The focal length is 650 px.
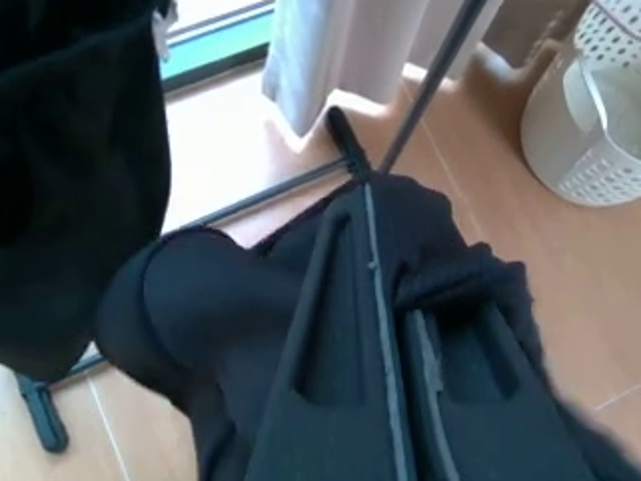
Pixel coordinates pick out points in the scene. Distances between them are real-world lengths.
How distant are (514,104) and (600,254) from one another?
387 mm

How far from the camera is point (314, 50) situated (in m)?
1.137

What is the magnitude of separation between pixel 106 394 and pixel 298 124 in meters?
0.655

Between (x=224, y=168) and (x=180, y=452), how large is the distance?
0.568 meters

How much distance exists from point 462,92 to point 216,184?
0.592 metres

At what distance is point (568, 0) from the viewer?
1.230 metres

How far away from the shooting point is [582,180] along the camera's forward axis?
1.308 metres

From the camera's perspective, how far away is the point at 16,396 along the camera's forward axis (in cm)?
123.8

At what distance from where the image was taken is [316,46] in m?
1.124

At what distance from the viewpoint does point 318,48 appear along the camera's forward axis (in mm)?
1129

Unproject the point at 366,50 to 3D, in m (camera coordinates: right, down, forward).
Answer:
(0.091, -0.364, 1.245)

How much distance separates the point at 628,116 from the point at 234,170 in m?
0.895

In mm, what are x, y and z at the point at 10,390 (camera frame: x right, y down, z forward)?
(-578, 281, 1239)

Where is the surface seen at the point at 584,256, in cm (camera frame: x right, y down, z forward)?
(57.4, 3.3, 139.7)

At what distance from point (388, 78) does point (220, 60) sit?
35.3cm

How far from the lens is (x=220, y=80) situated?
55.68 inches

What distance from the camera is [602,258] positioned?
140.0cm

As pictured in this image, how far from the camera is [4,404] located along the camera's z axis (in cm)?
123.2
